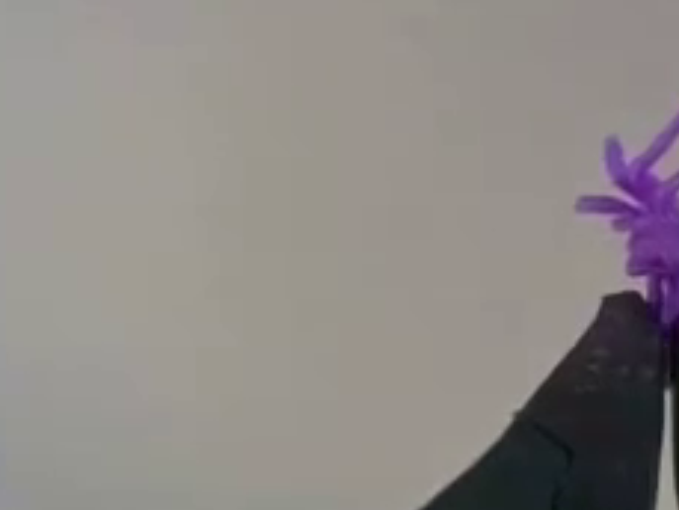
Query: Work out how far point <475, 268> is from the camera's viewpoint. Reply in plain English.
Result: Looking through the camera, point <475, 268> is about 16.2 centimetres away.
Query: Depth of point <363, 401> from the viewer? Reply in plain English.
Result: The z-distance from the camera to point <363, 401> is 18.0 centimetres.
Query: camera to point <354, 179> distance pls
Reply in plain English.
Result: The camera sees point <354, 179> at a depth of 16.0 centimetres.
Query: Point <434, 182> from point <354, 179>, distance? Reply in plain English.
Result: The Euclidean distance from point <434, 182> to point <354, 179> measures 1.3 centimetres.
